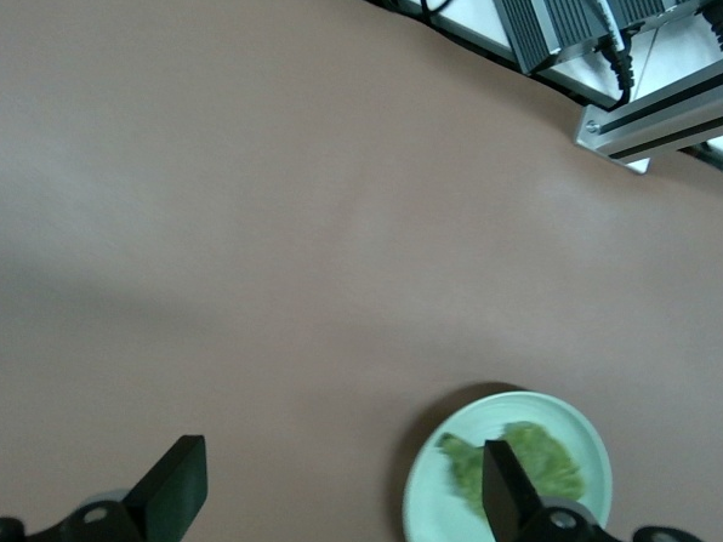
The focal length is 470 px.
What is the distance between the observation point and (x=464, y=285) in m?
0.43

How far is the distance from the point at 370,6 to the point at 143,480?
0.42 meters

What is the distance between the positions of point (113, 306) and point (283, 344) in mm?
138

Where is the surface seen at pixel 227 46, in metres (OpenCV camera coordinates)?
(-0.111, -0.185, 0.395)

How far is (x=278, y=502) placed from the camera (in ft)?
1.30

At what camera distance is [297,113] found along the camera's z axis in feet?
1.33

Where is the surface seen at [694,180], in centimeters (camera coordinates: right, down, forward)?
(34.2, -9.4, 47.2)

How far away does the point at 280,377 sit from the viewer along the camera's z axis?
1.312ft

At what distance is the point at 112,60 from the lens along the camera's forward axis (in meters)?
0.38

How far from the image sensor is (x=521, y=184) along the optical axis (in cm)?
44.0

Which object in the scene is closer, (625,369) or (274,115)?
(274,115)

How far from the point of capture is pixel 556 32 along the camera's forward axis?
391 mm

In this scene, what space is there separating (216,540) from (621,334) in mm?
420

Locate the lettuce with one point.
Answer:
[546, 462]

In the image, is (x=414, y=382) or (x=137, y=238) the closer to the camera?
(x=137, y=238)

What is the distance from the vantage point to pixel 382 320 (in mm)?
416

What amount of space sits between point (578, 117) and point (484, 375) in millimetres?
264
